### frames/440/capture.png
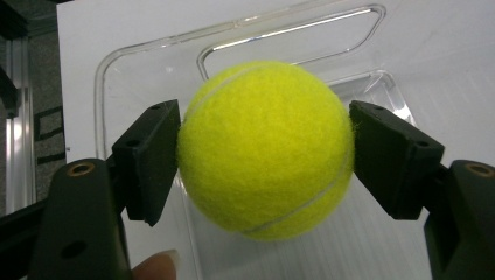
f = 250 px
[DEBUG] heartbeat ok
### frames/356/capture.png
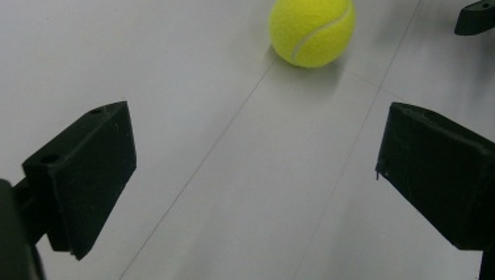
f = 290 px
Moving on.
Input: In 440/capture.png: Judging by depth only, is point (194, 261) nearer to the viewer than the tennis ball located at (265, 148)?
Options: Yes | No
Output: No
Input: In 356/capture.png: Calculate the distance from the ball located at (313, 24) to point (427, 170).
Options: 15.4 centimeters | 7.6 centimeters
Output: 15.4 centimeters
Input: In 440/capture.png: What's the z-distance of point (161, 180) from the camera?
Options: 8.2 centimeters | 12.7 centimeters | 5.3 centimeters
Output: 8.2 centimeters
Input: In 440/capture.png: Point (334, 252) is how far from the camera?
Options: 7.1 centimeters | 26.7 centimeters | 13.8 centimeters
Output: 13.8 centimeters
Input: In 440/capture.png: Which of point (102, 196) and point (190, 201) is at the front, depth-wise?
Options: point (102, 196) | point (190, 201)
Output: point (102, 196)
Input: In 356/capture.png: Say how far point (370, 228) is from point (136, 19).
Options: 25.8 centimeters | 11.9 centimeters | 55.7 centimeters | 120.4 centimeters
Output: 25.8 centimeters
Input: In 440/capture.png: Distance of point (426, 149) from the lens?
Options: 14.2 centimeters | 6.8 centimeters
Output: 6.8 centimeters
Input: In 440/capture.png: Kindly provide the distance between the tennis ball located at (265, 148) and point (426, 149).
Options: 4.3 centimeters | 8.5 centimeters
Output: 4.3 centimeters
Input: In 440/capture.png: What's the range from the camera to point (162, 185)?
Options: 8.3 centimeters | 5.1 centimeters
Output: 8.3 centimeters
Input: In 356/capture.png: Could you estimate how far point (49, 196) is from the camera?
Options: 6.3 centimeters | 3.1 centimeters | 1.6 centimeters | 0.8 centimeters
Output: 6.3 centimeters
